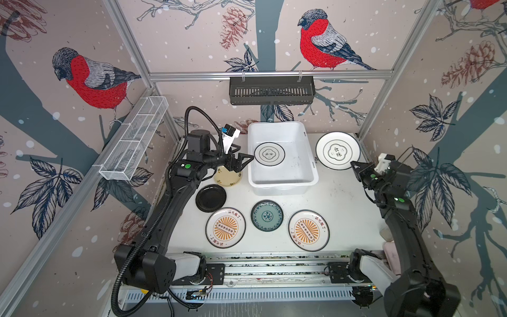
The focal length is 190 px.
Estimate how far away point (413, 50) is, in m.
0.840
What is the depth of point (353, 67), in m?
0.935
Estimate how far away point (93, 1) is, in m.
0.672
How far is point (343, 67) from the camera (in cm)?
93.9
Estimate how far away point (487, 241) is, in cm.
56.3
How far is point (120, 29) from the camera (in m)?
0.772
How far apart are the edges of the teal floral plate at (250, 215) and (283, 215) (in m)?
0.152
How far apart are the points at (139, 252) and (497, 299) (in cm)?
96.6
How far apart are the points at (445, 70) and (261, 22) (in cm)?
70.6
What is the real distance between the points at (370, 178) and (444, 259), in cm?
40.3
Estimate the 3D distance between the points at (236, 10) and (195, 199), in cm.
85.4
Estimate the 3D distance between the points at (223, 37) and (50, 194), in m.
0.812
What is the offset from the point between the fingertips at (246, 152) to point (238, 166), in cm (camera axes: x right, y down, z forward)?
-2.0, 4.8, -8.5
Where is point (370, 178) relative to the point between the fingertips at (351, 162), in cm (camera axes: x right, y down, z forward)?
0.9, 5.0, -11.7
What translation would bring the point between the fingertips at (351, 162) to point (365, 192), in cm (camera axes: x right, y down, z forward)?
-0.4, 9.9, -10.7
